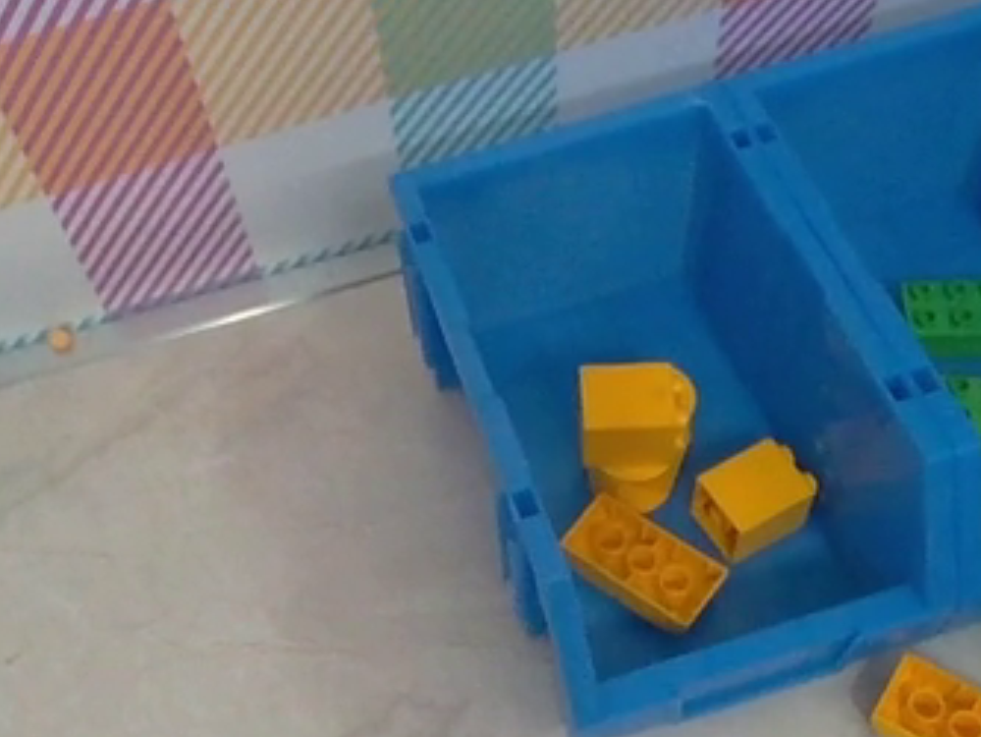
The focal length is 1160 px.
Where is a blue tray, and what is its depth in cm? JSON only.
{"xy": [735, 228], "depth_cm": 50.4}
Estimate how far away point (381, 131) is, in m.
0.588
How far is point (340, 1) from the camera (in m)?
0.521
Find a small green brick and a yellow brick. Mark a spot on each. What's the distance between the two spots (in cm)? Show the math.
Small green brick: at (958, 316), depth ≈ 53.3 cm
Yellow brick: at (617, 546), depth ≈ 50.3 cm
Difference across the image ≈ 19.5 cm
Depth difference = 53.3 − 50.3 = 3.0 cm
Distance = √(difference across the image² + depth difference²) = √(19.5² + 3.0²) = 19.7 cm
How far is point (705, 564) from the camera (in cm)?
48.5
